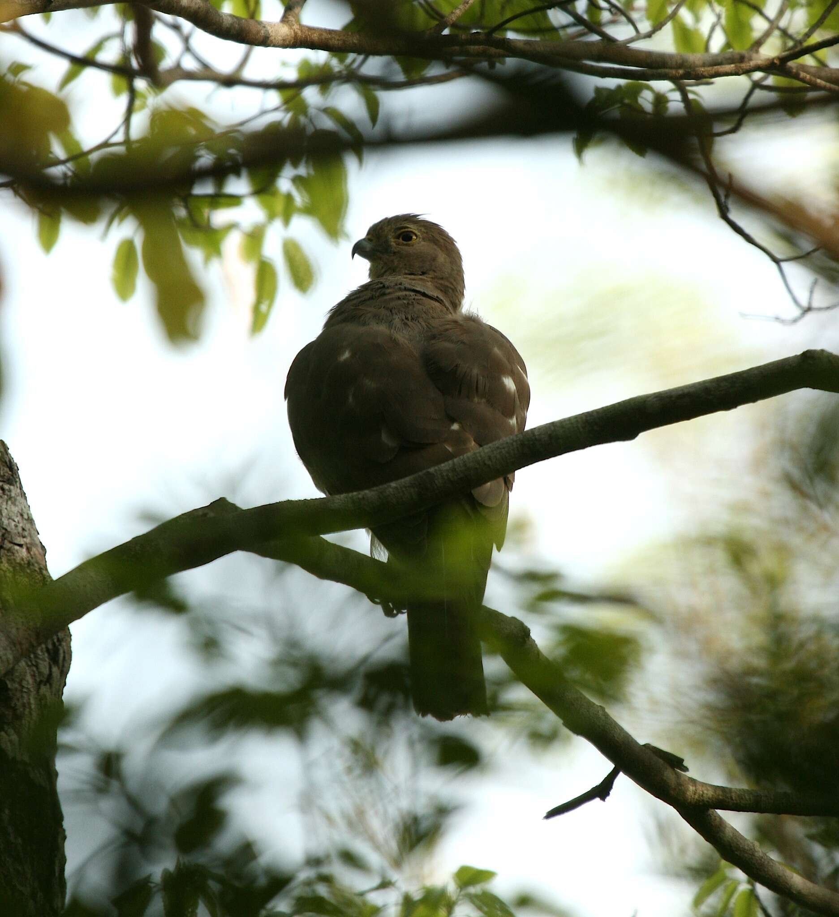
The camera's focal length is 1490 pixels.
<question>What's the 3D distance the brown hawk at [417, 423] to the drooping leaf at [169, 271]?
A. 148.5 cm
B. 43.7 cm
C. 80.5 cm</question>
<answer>B</answer>
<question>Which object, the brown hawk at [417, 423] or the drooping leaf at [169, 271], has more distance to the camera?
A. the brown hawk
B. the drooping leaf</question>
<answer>A</answer>
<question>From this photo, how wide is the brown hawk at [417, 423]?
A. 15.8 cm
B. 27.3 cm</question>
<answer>A</answer>
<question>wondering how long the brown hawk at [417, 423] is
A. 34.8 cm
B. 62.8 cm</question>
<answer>A</answer>
